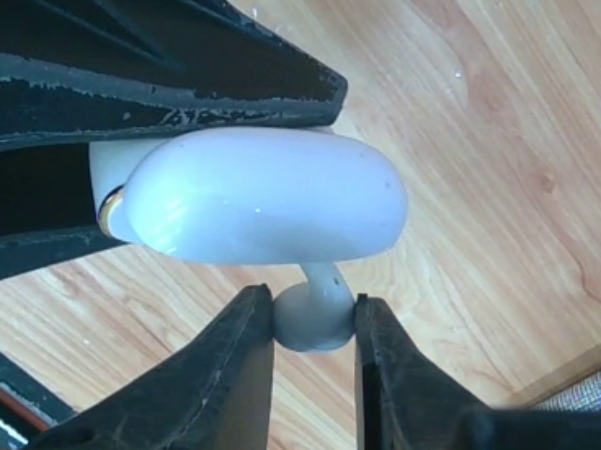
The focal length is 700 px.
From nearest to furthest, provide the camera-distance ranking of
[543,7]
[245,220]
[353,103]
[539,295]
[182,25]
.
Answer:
[245,220] < [182,25] < [543,7] < [353,103] < [539,295]

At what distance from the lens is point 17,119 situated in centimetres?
11.0

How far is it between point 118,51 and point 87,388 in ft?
0.908

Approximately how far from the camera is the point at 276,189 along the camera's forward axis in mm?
114

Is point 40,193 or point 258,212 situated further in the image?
point 40,193

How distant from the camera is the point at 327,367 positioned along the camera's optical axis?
0.351m

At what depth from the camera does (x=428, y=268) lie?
0.320 metres

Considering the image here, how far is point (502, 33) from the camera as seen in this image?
26.5cm

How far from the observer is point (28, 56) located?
11.7cm

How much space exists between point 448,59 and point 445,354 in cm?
14.8

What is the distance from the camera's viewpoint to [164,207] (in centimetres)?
11.1

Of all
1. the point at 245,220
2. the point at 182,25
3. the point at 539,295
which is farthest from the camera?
the point at 539,295

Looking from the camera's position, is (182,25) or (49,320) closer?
(182,25)

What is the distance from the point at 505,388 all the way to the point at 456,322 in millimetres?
51

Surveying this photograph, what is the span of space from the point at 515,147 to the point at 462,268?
6.2 centimetres

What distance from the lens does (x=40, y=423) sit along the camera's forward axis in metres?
0.399

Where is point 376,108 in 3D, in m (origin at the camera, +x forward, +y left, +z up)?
(0.283, -0.031, 0.047)

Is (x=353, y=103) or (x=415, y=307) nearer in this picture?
(x=353, y=103)

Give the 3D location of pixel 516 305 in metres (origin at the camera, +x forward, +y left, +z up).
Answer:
(0.327, -0.103, -0.038)

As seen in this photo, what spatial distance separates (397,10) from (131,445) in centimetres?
22.7

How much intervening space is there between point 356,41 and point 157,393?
8.20 inches

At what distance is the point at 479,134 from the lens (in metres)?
0.286

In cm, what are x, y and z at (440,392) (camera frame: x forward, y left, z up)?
(8.8, -1.8, -2.1)
